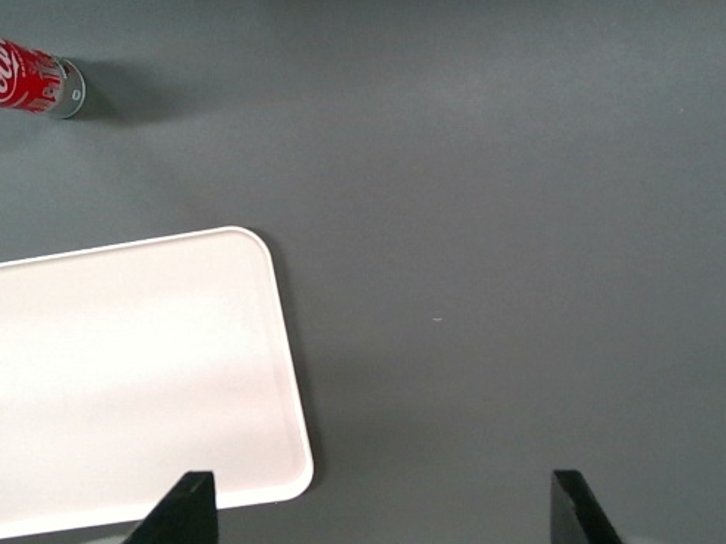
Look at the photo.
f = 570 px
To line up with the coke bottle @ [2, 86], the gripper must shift left.
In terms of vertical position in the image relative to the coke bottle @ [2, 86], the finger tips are further down.
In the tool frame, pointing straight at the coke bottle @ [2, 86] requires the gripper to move up.
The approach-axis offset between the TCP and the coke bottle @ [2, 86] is 27 cm.
